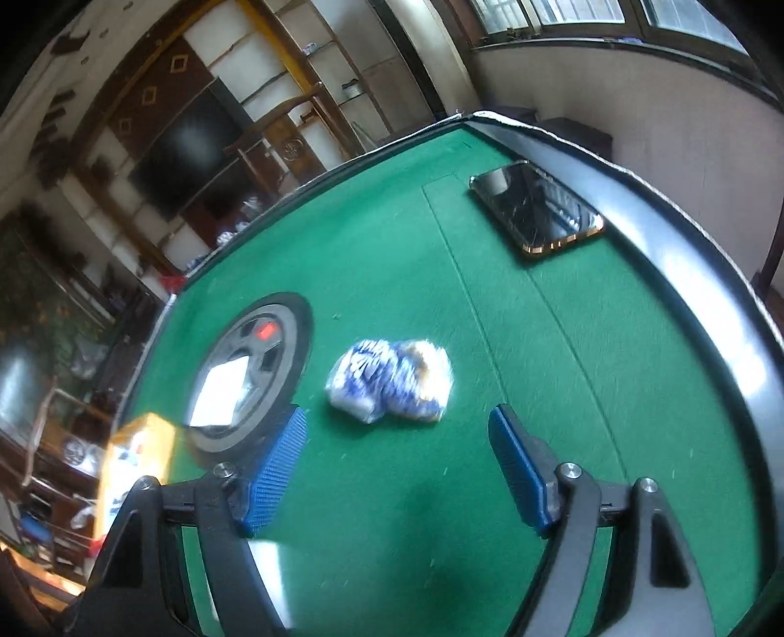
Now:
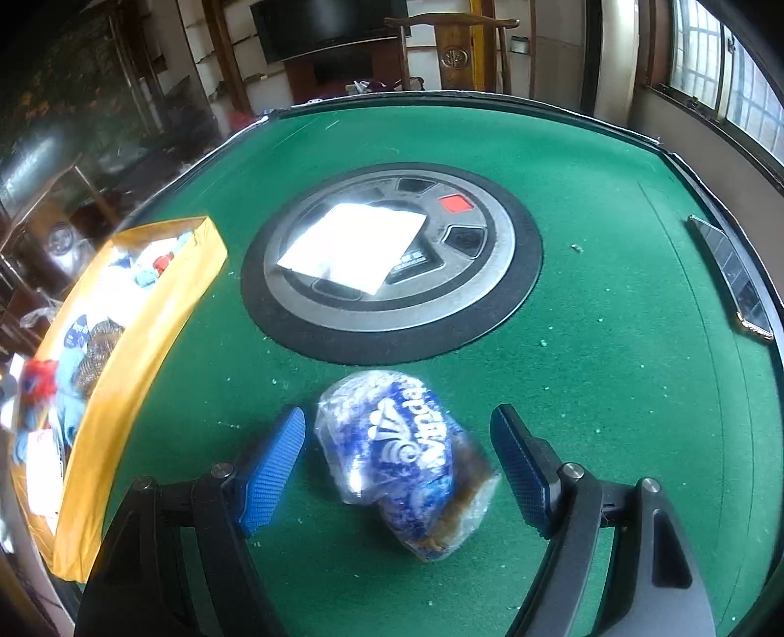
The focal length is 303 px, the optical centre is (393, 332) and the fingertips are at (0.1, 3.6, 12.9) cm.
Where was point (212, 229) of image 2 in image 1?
[156, 418]
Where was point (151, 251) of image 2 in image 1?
[135, 442]
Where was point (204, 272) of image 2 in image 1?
[165, 443]
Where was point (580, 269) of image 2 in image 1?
[338, 333]
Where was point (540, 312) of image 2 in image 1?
[309, 386]
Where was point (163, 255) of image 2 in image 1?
[140, 443]
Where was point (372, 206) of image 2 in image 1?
[227, 360]
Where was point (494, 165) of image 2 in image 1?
[300, 268]
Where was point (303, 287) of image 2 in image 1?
[207, 434]
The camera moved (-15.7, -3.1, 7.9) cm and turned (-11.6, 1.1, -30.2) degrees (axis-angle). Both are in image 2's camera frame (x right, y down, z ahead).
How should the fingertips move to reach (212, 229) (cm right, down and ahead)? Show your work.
Same point in image 1: (156, 418)
Lens distortion: too large to triangulate
Depth by eye ≈ 19.6 cm
Right of the camera ≈ -14.2 cm
Down from the camera ≈ -8.0 cm
From the fingertips = (right, down, depth) - fingertips = (-14.2, -8.0, 19.6) - (0.1, 3.6, 12.9) = (-14.3, -11.6, 6.7) cm
Would closing now pinch that exact spot? no
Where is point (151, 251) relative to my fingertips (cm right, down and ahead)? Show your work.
Same point in image 1: (135, 442)
Lens distortion: too large to triangulate
Depth by eye ≈ 20.6 cm
Right of the camera ≈ -22.4 cm
Down from the camera ≈ -7.5 cm
From the fingertips = (right, down, depth) - fingertips = (-22.4, -7.5, 20.6) - (0.1, 3.6, 12.9) = (-22.5, -11.1, 7.7) cm
Would closing now pinch that exact spot? no
